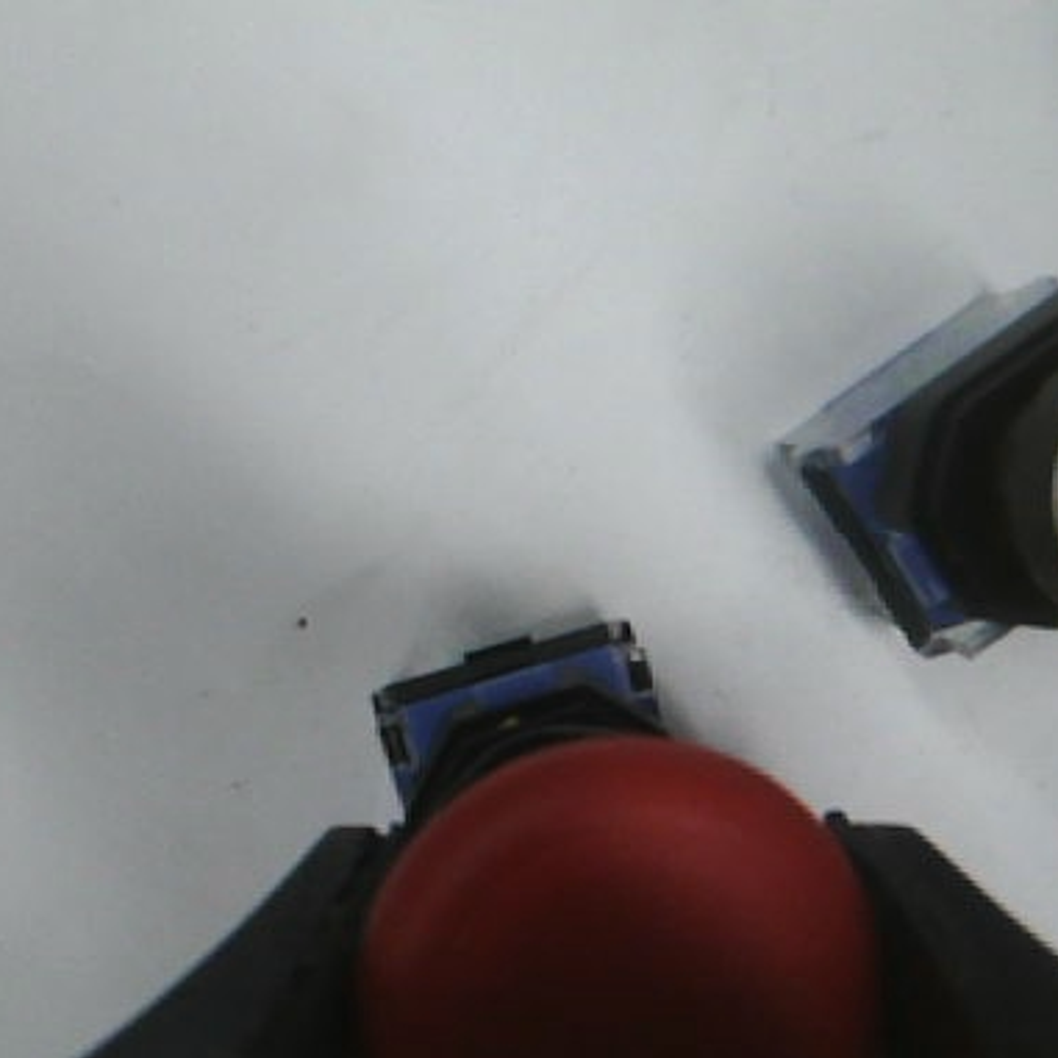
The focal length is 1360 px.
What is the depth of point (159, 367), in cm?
15.6
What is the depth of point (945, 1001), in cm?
9.1
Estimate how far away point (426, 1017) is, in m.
0.10
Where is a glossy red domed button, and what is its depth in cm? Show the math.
Position in the image: (623, 987)
Endpoints: (359, 1001), (876, 1001)
Size in pixels = 876 - 359 = 517 px
Real size ~ 3.8 cm
Distance = focal length * real size / size in pixels = 1360 * 3.8 / 517 = 10.0 cm
